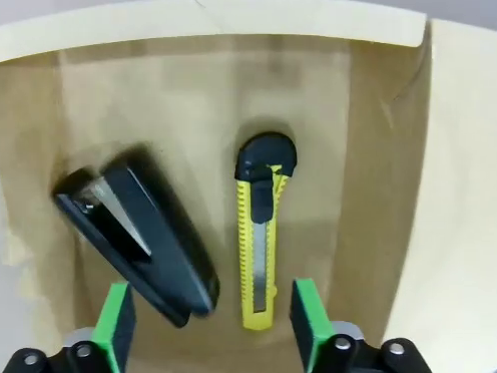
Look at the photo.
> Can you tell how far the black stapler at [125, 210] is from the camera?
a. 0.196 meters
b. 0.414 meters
a
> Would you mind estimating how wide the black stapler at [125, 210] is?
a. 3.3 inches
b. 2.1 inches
b
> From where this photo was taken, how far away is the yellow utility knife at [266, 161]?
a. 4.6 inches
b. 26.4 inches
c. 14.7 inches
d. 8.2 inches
d
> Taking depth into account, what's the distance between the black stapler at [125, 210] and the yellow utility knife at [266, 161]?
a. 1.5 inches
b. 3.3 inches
b
